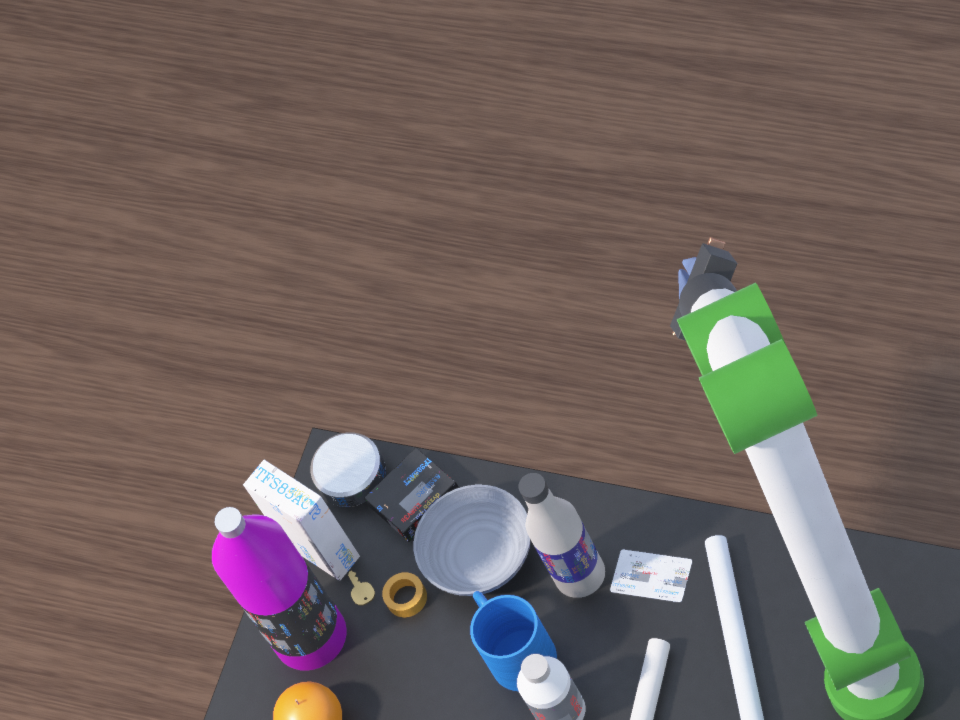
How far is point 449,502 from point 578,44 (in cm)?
158.1

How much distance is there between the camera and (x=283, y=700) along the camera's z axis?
4219mm

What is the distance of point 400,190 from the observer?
571.0 centimetres

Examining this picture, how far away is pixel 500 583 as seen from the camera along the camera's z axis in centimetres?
424.8

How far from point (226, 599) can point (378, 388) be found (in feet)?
1.285

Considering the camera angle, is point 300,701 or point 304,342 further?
point 304,342

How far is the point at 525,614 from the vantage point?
13.818 feet

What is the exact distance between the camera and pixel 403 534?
433.9cm

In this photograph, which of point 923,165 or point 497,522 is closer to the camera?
point 497,522

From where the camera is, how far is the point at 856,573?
12.667ft

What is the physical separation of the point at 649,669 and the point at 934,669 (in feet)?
1.040

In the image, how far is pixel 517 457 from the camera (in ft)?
17.833

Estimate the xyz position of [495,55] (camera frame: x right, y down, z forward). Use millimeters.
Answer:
(24, -472, 5785)

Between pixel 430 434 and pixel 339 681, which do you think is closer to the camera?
pixel 339 681

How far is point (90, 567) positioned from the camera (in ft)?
18.143

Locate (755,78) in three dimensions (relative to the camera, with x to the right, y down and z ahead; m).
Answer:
(0.417, -0.426, 5.643)

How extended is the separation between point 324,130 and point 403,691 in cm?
171.1
